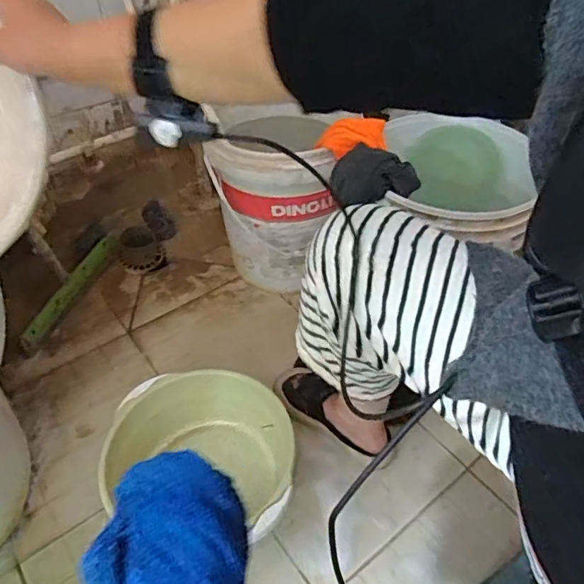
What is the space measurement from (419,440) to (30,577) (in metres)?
0.601

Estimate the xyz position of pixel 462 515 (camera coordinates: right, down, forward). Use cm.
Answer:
(25.6, 33.4, 81.5)

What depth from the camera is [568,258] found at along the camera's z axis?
237 mm

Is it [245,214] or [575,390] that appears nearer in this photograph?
[575,390]

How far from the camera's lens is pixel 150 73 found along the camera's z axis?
1.360 feet

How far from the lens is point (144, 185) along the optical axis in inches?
51.74

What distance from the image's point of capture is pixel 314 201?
38.27 inches

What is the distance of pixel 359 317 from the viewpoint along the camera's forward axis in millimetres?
547

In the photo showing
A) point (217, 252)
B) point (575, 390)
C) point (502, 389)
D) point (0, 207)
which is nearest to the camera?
point (575, 390)

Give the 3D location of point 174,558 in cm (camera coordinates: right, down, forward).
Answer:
(-6.3, 14.2, 29.7)

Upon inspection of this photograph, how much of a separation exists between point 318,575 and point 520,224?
1.881 ft

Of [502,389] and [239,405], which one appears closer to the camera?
[502,389]

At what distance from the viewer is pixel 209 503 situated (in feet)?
1.049

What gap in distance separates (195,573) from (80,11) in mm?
1079

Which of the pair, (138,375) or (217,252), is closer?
(138,375)

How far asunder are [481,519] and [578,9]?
77.5cm

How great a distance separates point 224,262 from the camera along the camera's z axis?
1222 millimetres

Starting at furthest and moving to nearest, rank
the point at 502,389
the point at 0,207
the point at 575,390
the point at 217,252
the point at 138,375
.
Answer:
the point at 217,252, the point at 138,375, the point at 0,207, the point at 502,389, the point at 575,390

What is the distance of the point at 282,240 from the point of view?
1.030 m

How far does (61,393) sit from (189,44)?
2.537 feet

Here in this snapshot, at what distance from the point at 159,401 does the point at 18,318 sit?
1.286 ft

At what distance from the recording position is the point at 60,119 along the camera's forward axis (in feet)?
3.597

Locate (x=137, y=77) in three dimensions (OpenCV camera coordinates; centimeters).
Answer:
(-12.2, -17.0, 41.5)
